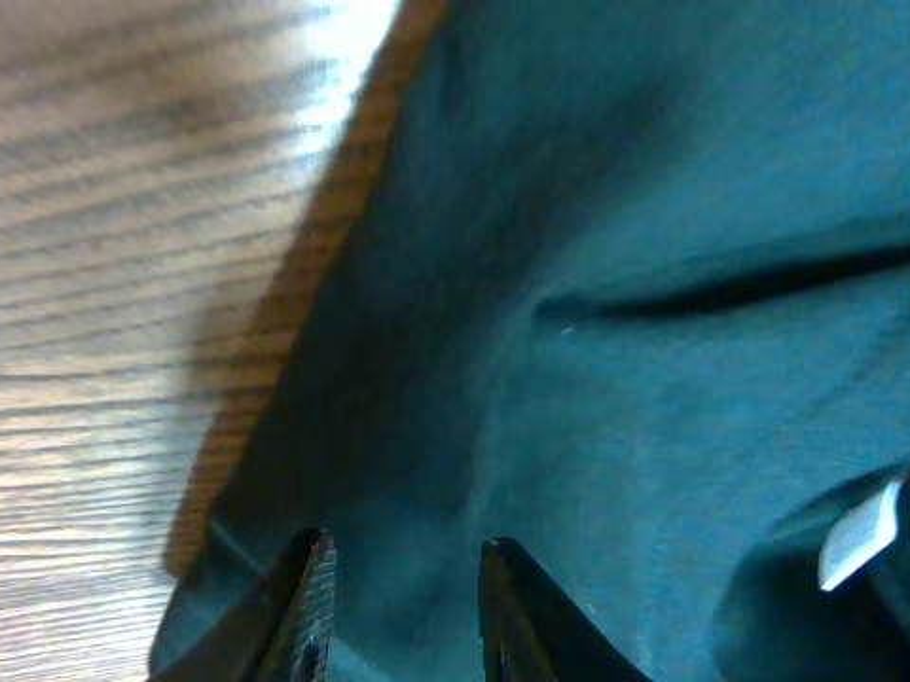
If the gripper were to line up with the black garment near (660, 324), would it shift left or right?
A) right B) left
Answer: A)
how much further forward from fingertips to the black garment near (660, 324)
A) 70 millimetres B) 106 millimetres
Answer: A)
